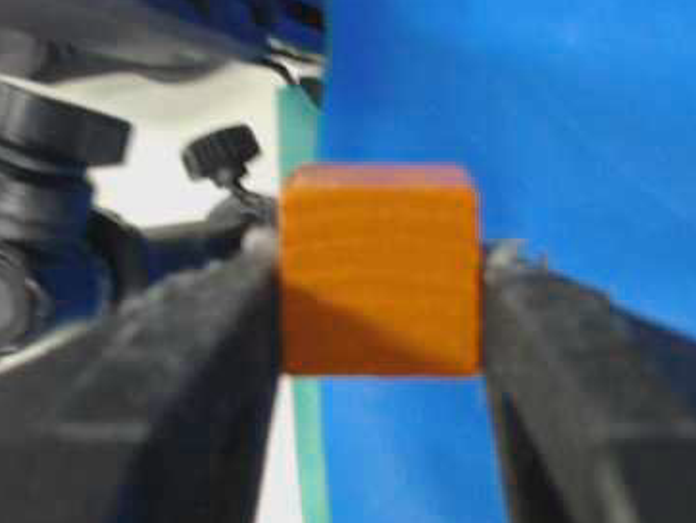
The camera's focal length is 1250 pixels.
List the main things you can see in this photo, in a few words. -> Gripper fingers, orange block, blue surface, black equipment with knobs
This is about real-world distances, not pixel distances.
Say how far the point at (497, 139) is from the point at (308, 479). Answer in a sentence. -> The point at (497, 139) and the point at (308, 479) sit about 126 millimetres from each other.
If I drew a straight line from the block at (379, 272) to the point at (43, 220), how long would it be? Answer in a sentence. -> The distance separating the block at (379, 272) and the point at (43, 220) is roughly 142 millimetres.
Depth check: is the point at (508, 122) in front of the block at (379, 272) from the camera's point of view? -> no
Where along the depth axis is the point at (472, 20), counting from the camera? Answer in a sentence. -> The camera's distance to the point at (472, 20) comes out to 393 millimetres.
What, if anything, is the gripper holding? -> The gripper is holding an orange block between its two fingers.
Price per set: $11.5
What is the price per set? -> The price per set is $11.5.
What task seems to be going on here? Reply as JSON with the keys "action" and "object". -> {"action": "gripping", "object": "orange block"}
